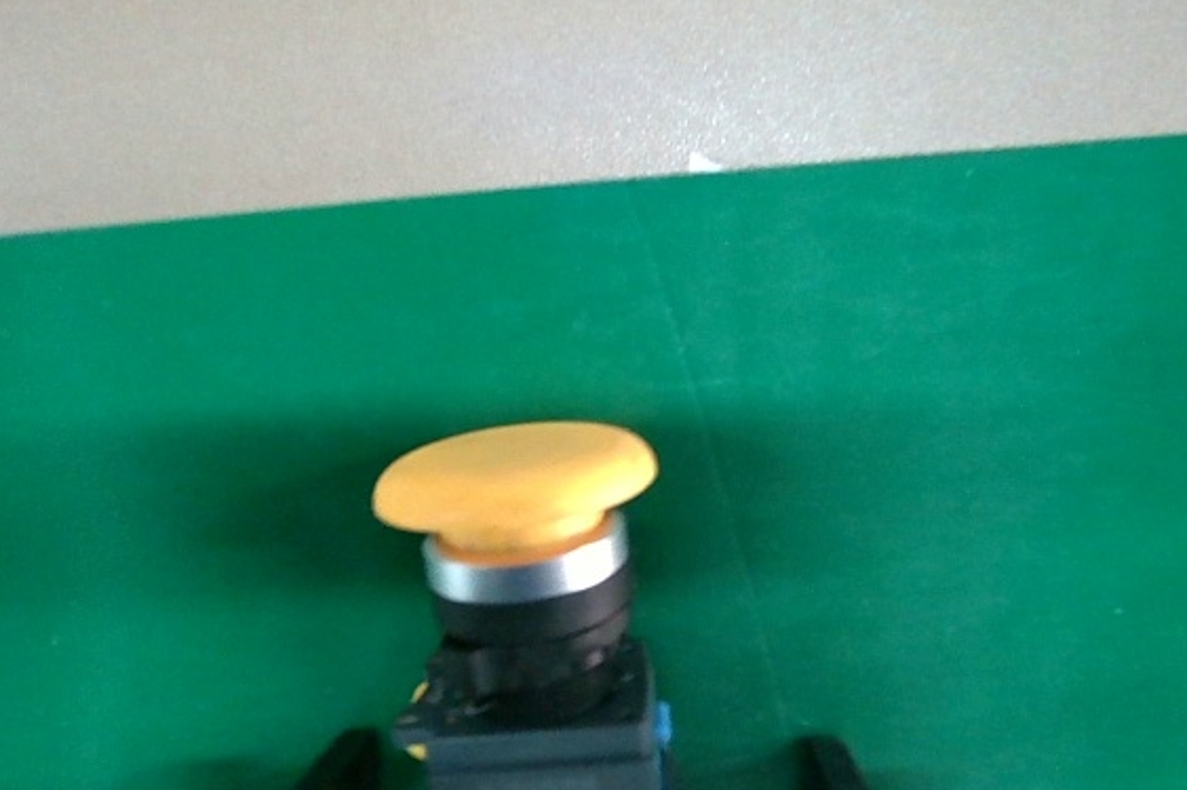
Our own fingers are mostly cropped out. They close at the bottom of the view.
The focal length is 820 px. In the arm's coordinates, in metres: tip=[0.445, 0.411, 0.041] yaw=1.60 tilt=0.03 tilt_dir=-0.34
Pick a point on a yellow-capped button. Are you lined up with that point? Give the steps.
Yellow-capped button: pixel (526, 574)
Where the gripper would land: (596, 767)
Error right in the image ≈ -0.005 m
Error up in the image ≈ 0.053 m
Image right, in the arm's axes = (cos(yaw), sin(yaw)) = (cos(1.60), sin(1.60)) = (-0.029, 1.000)
Image up, in the arm's axes = (-sin(yaw), cos(yaw)) = (-1.000, -0.029)
Move = error right × image right + error up × image up = -0.005 × (-0.029, 1.000) + 0.053 × (-1.000, -0.029) = (-0.053, -0.007) m
Goal = tip + move = (0.445, 0.411) + (-0.053, -0.007) = (0.392, 0.404) m
Distance to move = √((-0.053)² + (-0.007)²) = 0.053 m
Lined up (within 0.02 m)? 0.053 ≥ 0.02, so no
